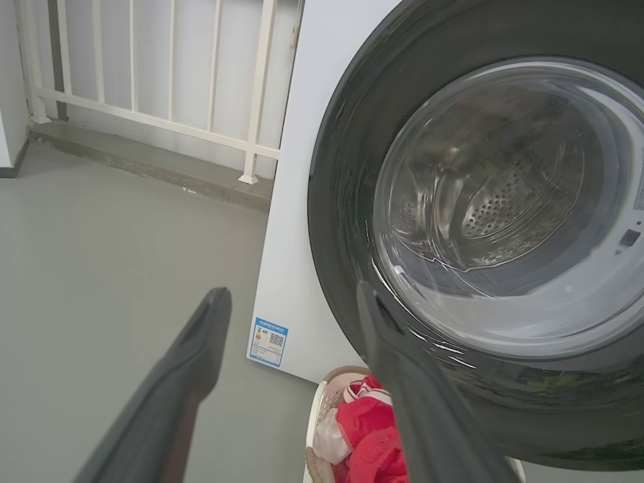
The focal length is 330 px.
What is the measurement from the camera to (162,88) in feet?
3.676

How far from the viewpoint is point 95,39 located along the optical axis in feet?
3.518

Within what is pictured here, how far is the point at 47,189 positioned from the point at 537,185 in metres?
1.242

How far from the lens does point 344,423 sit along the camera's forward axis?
0.449m

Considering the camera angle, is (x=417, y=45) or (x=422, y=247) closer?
(x=417, y=45)

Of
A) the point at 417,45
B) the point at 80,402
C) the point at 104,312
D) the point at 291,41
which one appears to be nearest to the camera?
the point at 417,45

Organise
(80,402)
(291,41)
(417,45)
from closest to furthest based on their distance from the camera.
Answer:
(417,45)
(80,402)
(291,41)

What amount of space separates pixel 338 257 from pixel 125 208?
0.804m

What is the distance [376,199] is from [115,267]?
63.1 cm

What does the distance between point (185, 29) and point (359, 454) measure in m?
1.237

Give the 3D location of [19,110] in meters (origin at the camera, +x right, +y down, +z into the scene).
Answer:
(-1.079, -0.468, 1.062)

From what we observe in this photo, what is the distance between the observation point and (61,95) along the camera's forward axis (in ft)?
3.846

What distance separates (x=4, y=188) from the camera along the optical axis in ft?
2.897

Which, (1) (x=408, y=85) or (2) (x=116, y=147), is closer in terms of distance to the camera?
(1) (x=408, y=85)

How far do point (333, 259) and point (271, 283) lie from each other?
0.365ft

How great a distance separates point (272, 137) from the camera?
1148 mm

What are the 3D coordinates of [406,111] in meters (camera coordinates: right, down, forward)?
(0.104, -0.160, 0.410)

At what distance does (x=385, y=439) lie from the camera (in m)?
0.373

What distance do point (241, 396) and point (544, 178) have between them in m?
0.566

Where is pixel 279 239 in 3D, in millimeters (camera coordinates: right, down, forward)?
(-65, -2, 490)

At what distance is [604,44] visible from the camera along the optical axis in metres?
0.326

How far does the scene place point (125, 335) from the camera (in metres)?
0.588

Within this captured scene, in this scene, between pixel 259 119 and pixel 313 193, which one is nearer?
pixel 313 193
